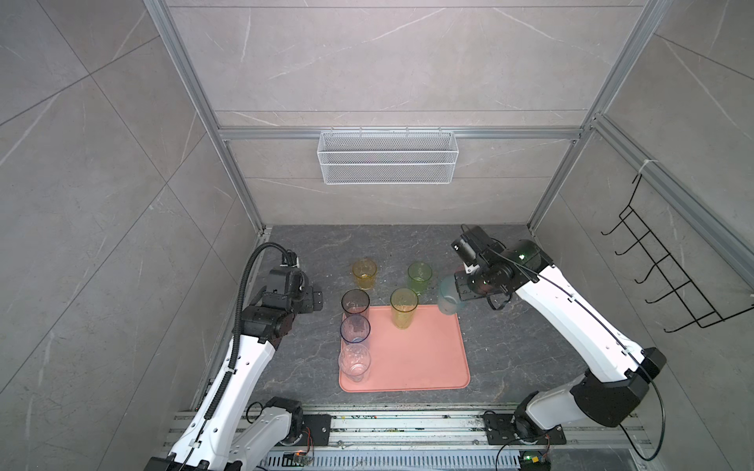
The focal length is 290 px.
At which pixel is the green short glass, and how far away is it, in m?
(418, 277), 1.044 m
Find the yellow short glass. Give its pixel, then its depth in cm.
(365, 278), 97.2 cm
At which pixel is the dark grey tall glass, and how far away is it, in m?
(357, 301), 0.812 m
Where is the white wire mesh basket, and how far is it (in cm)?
(341, 163), 90.3 cm
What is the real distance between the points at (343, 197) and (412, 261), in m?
0.385
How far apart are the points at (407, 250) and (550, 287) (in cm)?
72.4
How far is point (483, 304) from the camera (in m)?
0.997
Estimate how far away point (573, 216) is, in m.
1.033
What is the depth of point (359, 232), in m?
1.223
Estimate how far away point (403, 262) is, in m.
1.113
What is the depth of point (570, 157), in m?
1.004
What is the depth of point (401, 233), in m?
1.215
